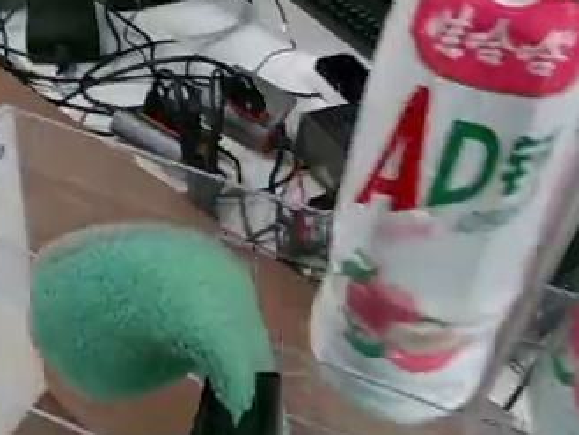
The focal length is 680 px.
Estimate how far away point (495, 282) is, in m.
0.200
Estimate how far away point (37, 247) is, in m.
0.359
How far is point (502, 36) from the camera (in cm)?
15.9
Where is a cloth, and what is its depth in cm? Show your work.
Pixel: (143, 309)
Edges: (30, 293), (267, 334)
Size in pixels = sqrt((267 - 30)**2 + (334 - 293)**2) = 241 px
True size ~ 5.3 cm
Depth = focal length * true size / size in pixels = 680 * 5.3 / 241 = 15.0 cm
